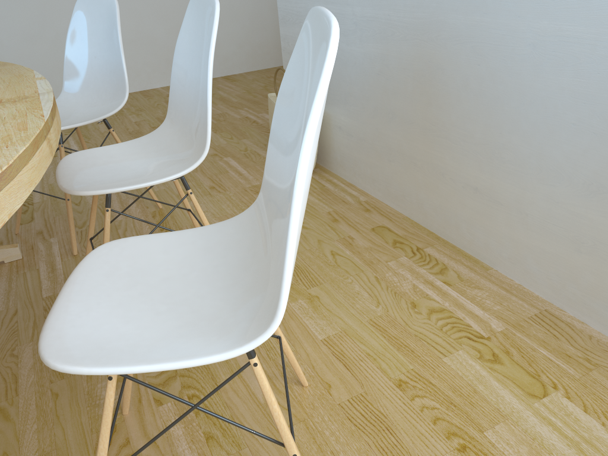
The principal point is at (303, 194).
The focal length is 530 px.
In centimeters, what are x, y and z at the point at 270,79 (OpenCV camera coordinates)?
(-29, -101, 462)

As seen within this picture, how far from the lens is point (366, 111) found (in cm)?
215

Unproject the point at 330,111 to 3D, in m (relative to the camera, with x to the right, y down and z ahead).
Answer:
(0.12, -0.39, 2.42)

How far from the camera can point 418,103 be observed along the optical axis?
183 cm

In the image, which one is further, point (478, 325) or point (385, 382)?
point (478, 325)

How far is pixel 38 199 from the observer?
2.55 m

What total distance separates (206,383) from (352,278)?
1.95 ft

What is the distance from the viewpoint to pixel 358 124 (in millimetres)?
2232

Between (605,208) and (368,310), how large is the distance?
0.69 meters

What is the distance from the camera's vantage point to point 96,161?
1577 mm

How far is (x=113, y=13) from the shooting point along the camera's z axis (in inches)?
81.7

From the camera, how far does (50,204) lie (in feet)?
8.13

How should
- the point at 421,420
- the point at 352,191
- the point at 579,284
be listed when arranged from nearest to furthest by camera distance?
the point at 421,420 → the point at 579,284 → the point at 352,191

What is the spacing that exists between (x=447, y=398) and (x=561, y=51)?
881 mm

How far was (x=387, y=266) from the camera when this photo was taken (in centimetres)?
176

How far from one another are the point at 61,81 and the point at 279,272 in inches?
162

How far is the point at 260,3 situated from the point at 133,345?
14.9 feet

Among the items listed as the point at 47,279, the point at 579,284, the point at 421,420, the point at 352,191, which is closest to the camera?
the point at 421,420

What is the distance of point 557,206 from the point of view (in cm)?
141

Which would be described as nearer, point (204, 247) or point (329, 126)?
point (204, 247)

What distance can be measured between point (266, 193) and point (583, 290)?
0.94m

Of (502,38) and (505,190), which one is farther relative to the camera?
(505,190)

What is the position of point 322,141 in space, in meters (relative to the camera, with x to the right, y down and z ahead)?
(0.09, -0.26, 2.57)
